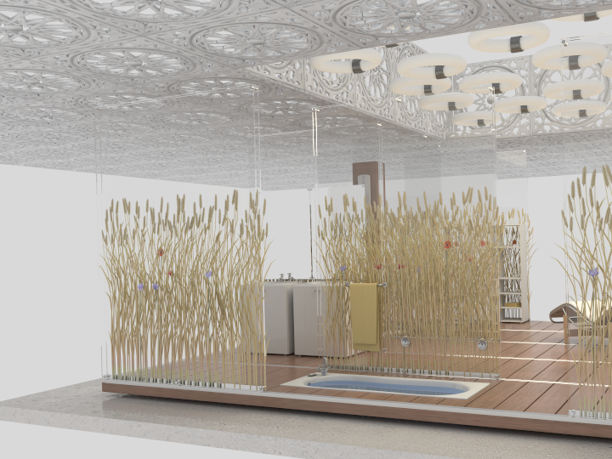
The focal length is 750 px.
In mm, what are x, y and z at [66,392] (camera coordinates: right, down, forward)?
(-2389, 1626, 7502)

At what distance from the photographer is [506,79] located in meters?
8.41

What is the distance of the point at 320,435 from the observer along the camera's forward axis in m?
5.50

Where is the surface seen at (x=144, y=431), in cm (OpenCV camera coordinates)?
(-132, 164, 609)

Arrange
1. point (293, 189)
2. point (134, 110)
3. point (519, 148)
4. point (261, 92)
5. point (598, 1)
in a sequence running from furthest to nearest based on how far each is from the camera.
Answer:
1. point (519, 148)
2. point (293, 189)
3. point (261, 92)
4. point (134, 110)
5. point (598, 1)

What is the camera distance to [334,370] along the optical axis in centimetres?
739

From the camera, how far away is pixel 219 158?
6.56 meters

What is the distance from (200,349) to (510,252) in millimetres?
6415

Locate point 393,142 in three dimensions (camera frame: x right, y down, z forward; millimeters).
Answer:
(829, -819, 7124)

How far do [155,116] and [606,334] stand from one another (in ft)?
13.9

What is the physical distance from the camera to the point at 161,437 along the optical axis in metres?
6.00

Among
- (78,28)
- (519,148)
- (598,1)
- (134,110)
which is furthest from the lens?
(519,148)

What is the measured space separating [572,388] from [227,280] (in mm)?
2940

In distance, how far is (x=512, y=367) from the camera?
286 inches

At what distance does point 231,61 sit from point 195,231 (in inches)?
59.0

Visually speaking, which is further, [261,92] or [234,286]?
[261,92]

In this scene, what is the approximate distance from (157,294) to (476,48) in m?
3.68

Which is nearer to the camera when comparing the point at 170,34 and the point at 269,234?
the point at 170,34

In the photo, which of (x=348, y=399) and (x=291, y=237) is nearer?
(x=348, y=399)

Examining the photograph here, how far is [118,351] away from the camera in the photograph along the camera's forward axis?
7.11 m

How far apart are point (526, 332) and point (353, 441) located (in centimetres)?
535

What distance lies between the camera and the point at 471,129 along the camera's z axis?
6.77m

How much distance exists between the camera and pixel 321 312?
748cm
